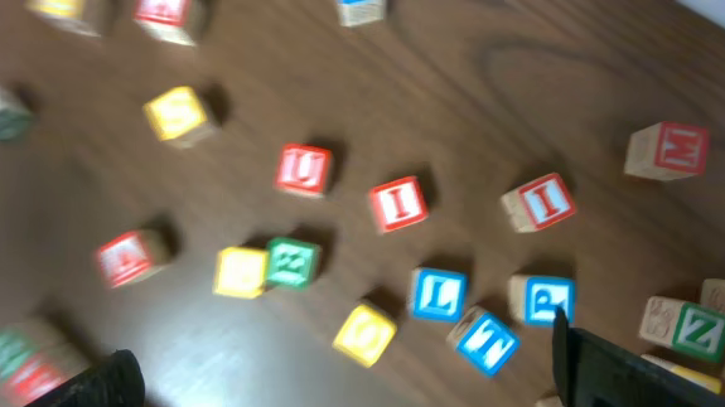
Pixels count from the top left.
[request] So is the green block seen at (294, 253) left of the fingers, or right of them?
A: left B: right
[reply] A: left
[request] gripper axis vs the cube seen at (397, 199): inside 20 mm?
A: No B: Yes
[reply] A: No
[request] Along the approach direction, how far must the gripper still advance to reach the cube seen at (397, 199)?
A: 179 mm B: 95 mm
[reply] A: 179 mm
